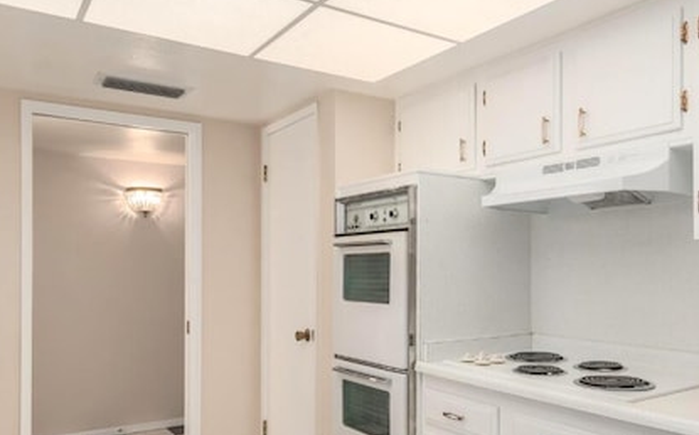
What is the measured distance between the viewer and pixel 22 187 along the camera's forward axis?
319 cm

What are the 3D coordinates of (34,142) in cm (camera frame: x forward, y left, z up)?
(434, 217, 51)

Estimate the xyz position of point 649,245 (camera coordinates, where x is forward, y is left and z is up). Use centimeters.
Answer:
(222, -118, -11)

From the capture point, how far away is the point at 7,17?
7.59ft

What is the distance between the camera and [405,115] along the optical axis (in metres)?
3.16

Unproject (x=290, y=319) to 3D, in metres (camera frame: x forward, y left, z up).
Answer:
(3.41, 0.33, -0.59)

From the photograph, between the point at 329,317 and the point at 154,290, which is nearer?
the point at 329,317

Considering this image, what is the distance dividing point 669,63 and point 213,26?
167 cm

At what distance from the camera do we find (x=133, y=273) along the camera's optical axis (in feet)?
15.9

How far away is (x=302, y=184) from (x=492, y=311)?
1.32 metres

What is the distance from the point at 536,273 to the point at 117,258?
11.2ft

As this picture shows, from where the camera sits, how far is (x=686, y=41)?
1846 millimetres

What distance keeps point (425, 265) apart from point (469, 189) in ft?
1.36

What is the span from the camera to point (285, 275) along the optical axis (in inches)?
138

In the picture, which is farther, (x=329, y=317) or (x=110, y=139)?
(x=110, y=139)

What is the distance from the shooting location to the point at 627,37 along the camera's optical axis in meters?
2.04

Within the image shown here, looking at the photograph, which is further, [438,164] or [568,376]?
[438,164]

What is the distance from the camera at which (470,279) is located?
254 centimetres

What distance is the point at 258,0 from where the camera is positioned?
7.11ft

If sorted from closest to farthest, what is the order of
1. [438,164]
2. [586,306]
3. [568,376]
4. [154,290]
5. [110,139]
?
[568,376] < [586,306] < [438,164] < [110,139] < [154,290]

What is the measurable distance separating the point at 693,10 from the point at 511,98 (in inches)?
31.3

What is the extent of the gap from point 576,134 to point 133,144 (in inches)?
126

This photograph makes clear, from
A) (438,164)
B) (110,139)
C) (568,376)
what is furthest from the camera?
(110,139)
